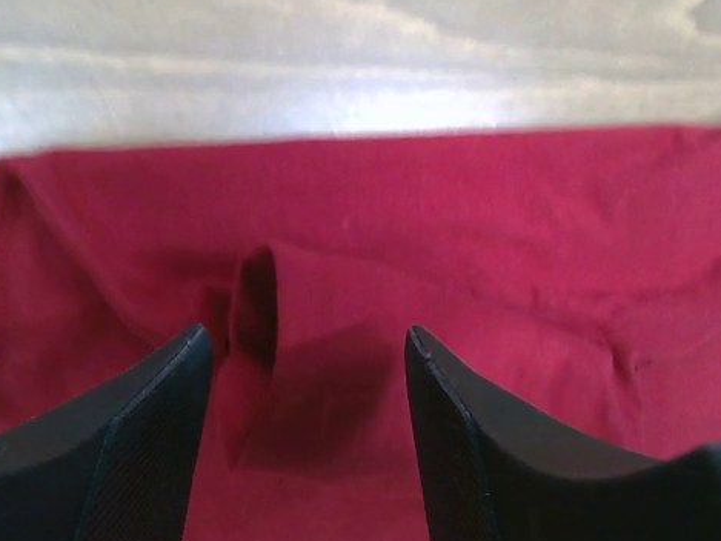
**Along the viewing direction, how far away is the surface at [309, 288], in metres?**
0.17 m

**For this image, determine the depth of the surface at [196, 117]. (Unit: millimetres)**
193 mm

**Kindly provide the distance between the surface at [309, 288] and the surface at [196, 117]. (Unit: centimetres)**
7 cm

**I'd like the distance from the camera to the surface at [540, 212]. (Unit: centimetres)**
25 cm

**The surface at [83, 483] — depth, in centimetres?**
7 cm

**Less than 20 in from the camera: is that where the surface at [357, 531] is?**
Yes

